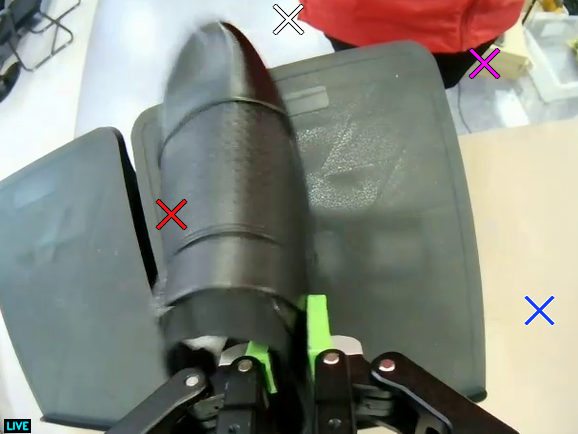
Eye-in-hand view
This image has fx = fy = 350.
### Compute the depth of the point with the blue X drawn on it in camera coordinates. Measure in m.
Approximately 0.253 m.

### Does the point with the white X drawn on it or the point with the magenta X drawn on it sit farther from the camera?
The point with the white X drawn on it.

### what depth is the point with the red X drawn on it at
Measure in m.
Approximately 0.153 m.

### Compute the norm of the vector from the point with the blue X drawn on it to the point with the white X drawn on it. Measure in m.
Approximately 1.513 m.

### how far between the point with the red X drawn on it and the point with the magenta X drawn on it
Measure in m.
Approximately 1.366 m.

